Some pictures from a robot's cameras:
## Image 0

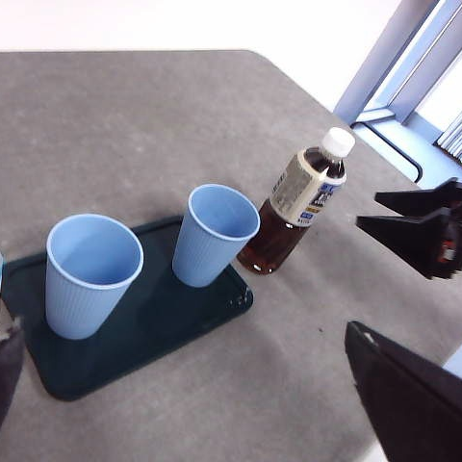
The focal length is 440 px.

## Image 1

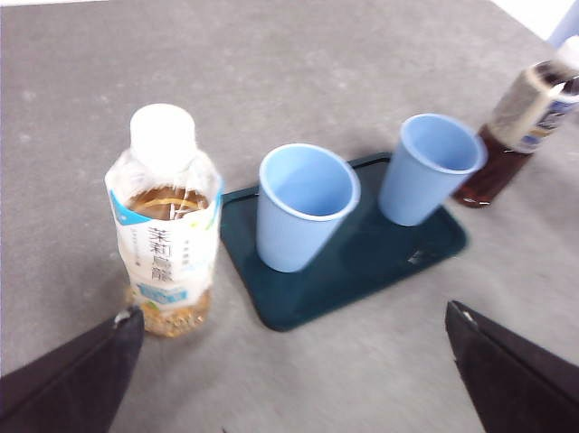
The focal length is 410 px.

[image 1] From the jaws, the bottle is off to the right as seen in the photo.
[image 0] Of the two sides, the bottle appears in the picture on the right.
